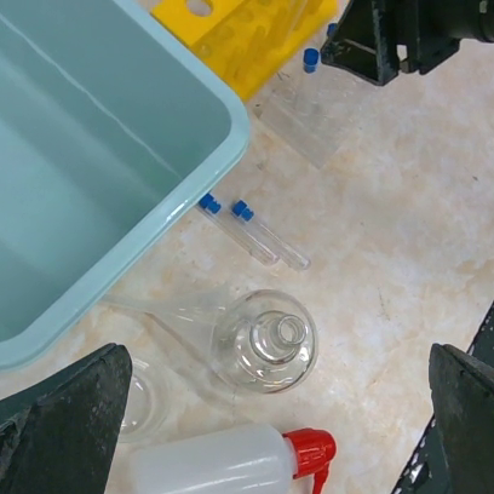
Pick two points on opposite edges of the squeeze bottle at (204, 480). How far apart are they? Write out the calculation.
Actual size ≈ 14.3 cm
Endpoints: (134, 489), (328, 465)
Size in the image = √((328 − 134)² + (489 − 465)²) = 195 px
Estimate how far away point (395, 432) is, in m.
0.457
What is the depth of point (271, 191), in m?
0.479
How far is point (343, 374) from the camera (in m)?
0.455
